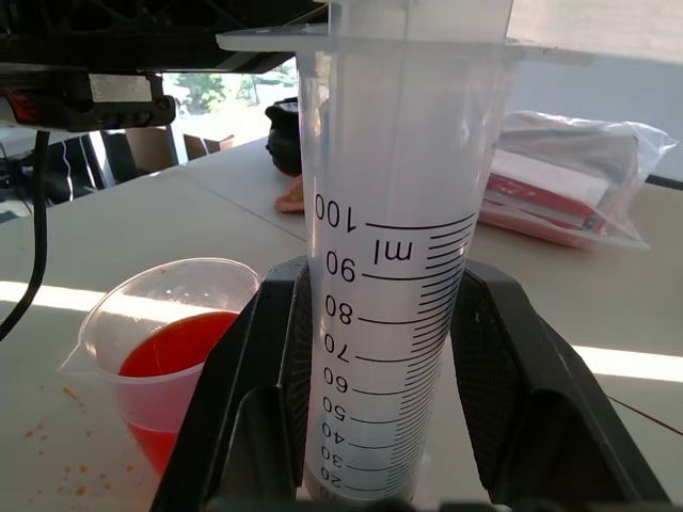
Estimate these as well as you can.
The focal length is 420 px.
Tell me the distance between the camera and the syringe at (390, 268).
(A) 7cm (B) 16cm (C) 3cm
(A)
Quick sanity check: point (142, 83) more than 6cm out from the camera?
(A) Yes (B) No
(A)
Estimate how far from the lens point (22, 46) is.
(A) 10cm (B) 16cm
(A)
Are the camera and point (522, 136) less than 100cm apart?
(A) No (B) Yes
(B)
